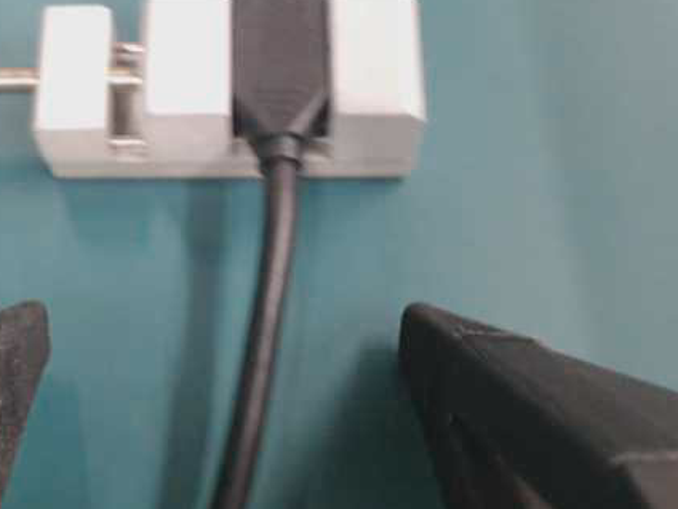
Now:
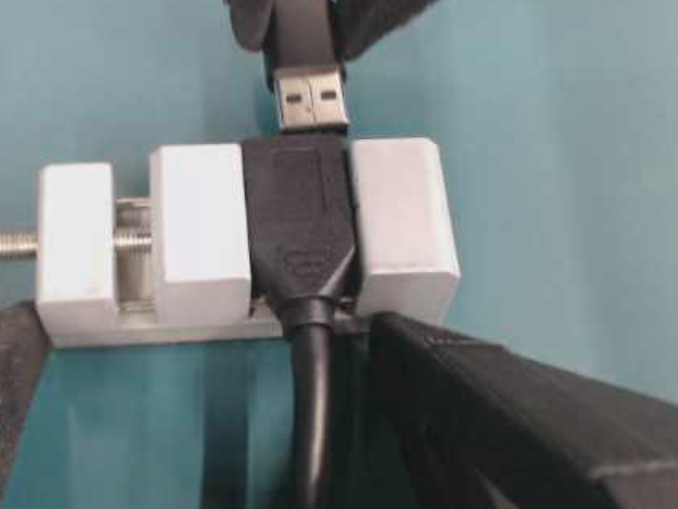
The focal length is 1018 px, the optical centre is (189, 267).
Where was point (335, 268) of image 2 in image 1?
[305, 106]
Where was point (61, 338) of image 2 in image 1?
[62, 169]
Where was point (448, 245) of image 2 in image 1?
[416, 90]
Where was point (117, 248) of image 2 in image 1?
[112, 86]
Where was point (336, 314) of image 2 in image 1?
[309, 154]
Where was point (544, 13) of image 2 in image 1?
out of view
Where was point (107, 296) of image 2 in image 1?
[100, 128]
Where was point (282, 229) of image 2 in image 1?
[261, 69]
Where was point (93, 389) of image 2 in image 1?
[88, 215]
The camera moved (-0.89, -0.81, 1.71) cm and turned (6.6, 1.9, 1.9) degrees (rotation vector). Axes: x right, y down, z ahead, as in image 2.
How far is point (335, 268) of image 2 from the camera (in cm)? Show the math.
Same point in image 1: (305, 106)
Lens distortion: small
Corrected for the turn = (305, 106) rotated by (-6.6, -1.9, -1.9) degrees = (266, 222)
Shift in x = 266 - 335 = -69 px
Pixels from centre = 266 - 189 = 77 px
Depth = (focal length · move right - pixels from centre · move ahead) / shift = (1018 · (-0.89) - 77 · 1.71) / (-69) = (-906.02 - 131.67) / (-69) = -1037.69 / (-69) = 15.0 cm
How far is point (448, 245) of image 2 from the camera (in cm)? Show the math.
Same point in image 1: (416, 90)
Lens distortion: small
Corrected for the turn = (416, 90) rotated by (-6.6, -1.9, -1.9) degrees = (374, 203)
Shift in x = 374 - 448 = -74 px
Pixels from centre = 374 - 189 = 185 px
Depth = (focal length · move right - pixels from centre · move ahead) / shift = (1018 · (-0.89) - 185 · 1.71) / (-74) = (-906.02 - 316.35) / (-74) = -1222.37 / (-74) = 16.5 cm
